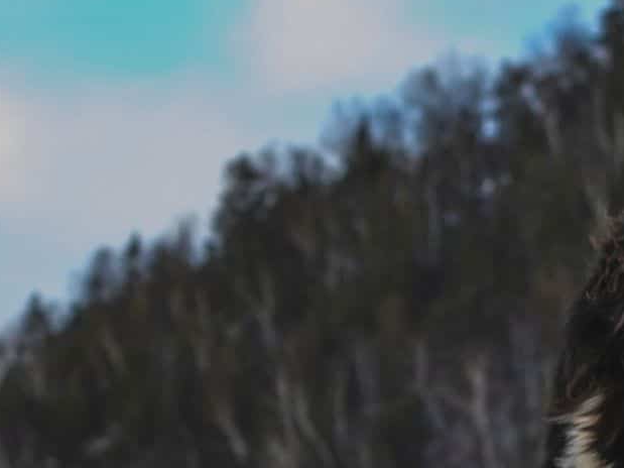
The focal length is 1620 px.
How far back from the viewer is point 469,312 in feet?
254

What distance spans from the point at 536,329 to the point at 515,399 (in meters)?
3.45

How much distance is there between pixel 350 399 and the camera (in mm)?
79471

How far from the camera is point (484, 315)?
7696cm

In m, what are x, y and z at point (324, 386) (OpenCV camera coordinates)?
(0.59, 7.47, 78.95)

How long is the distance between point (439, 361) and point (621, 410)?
236 ft

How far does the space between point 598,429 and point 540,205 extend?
73341 mm

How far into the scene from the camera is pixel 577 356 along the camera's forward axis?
6.38 m

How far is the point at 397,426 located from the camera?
74615mm

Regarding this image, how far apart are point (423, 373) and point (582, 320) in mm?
70542

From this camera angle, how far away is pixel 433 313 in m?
78.3

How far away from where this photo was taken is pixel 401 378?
7754 centimetres

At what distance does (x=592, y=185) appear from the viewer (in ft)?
246

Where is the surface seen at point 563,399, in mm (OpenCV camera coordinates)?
(993, 655, 6335)

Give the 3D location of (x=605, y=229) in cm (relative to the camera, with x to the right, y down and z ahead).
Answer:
(124, -2, 678)

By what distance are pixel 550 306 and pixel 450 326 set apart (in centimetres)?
770

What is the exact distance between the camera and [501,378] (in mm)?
74870
